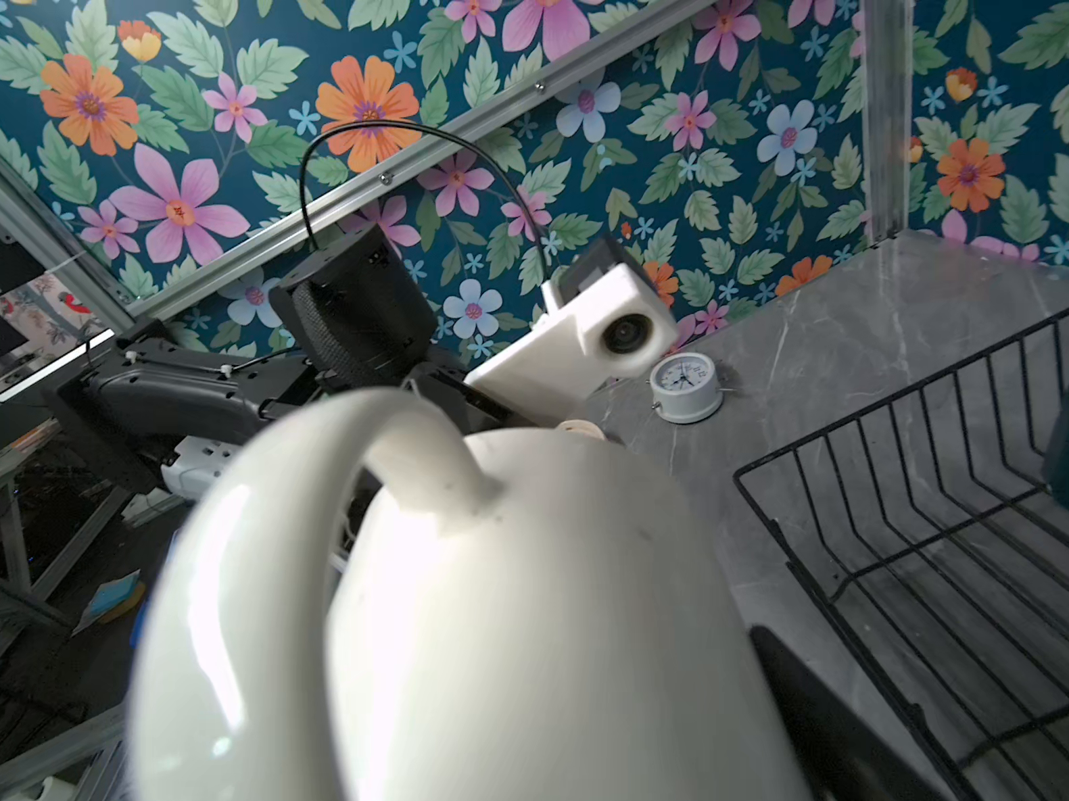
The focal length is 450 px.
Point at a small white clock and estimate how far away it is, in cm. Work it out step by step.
Position in the image: (685, 381)
Edge pixels: (653, 396), (717, 380)
Span in the image = sqrt((717 - 653)**2 + (396 - 380)**2) = 66 px
Actual span ~ 7.7 cm
Distance = focal length * actual span / span in the image = 450 * 7.7 / 66 = 52.5 cm
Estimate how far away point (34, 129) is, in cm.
50.2
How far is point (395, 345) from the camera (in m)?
0.237
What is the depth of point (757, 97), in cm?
61.7
